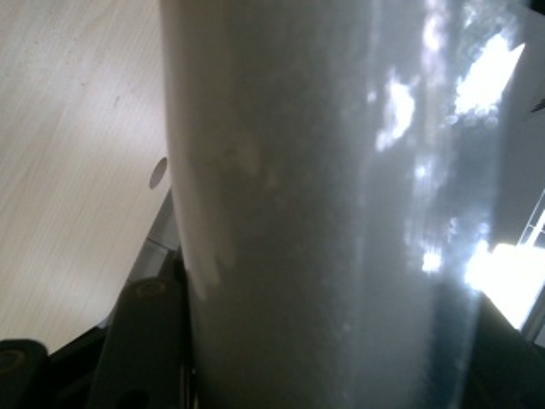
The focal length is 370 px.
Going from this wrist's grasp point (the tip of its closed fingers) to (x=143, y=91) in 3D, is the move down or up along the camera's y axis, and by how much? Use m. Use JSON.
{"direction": "up", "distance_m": 0.123}

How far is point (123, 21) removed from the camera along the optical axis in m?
0.28

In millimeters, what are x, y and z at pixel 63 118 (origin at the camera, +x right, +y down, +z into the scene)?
(-158, -65, 269)

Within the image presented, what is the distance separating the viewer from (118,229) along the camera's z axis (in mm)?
483

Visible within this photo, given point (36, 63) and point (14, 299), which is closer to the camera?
point (36, 63)

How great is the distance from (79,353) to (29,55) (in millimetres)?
216

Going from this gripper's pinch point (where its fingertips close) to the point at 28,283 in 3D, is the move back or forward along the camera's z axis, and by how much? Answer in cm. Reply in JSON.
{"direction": "forward", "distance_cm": 21.4}

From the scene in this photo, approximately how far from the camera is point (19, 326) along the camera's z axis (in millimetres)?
347

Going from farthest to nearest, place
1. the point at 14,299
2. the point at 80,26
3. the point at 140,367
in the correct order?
1. the point at 14,299
2. the point at 80,26
3. the point at 140,367

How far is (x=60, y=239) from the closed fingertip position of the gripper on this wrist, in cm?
31.7

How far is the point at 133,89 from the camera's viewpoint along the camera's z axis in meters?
0.35

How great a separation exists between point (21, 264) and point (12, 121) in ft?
0.47

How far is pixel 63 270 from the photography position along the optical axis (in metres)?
0.38

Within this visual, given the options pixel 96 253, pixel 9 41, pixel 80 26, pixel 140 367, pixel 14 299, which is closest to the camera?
pixel 140 367

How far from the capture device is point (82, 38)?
249 millimetres

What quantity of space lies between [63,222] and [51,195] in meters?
0.05

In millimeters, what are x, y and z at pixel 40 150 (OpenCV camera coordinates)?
(-171, -40, 260)

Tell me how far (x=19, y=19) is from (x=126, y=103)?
157 millimetres

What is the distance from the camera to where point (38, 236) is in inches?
12.10

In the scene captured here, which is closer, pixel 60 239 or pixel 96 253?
pixel 60 239

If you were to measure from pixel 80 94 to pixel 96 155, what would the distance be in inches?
3.04

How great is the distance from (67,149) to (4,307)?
0.499 ft

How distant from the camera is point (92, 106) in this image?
11.79 inches

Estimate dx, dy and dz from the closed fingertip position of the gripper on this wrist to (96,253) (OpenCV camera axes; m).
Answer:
(-0.220, 0.054, 0.332)

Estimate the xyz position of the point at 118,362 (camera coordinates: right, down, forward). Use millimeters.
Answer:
(-24, 25, 57)

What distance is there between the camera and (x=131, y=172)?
43.7cm
